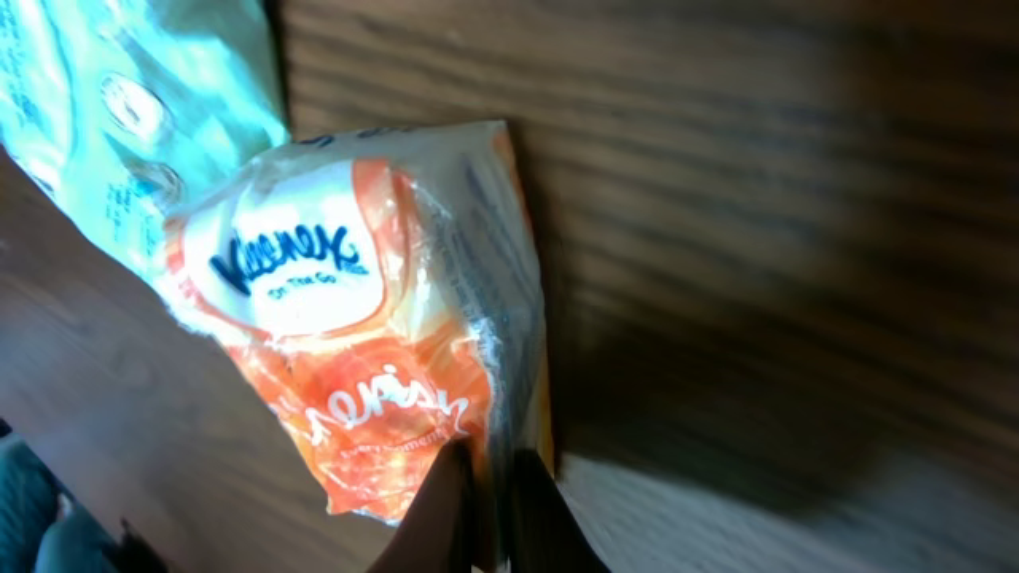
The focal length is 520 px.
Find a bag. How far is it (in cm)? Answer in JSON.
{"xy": [352, 269], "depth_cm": 7.4}
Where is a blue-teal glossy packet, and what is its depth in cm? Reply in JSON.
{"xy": [144, 102], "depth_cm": 9.8}
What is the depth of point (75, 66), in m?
0.100
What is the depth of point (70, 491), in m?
0.446
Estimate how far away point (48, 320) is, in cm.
28.4
